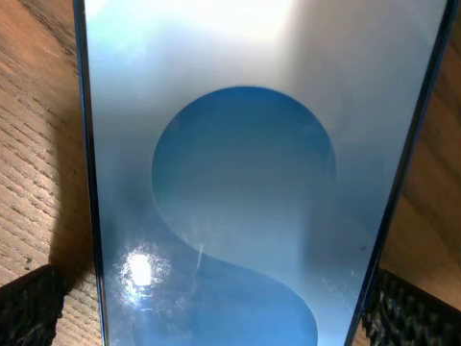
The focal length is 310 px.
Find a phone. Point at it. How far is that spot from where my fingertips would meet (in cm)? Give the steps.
Where the fingertips would meet: at (211, 284), depth ~ 9.5 cm
Phone: at (255, 96), depth ~ 7.1 cm
Ahead = object depth - fingertip depth = 7.1 - 9.5 = -2.4 cm
Right of the fingertips ~ 1.0 cm
Down from the fingertips ~ -5.1 cm
Total distance = sqrt(ahead**2 + right**2 + down**2) = sqrt((-2.4)**2 + 1.0**2 + (-5.1)**2) = 5.7 cm
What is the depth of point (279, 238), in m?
0.085
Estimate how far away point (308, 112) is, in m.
0.073
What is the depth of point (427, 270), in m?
0.094
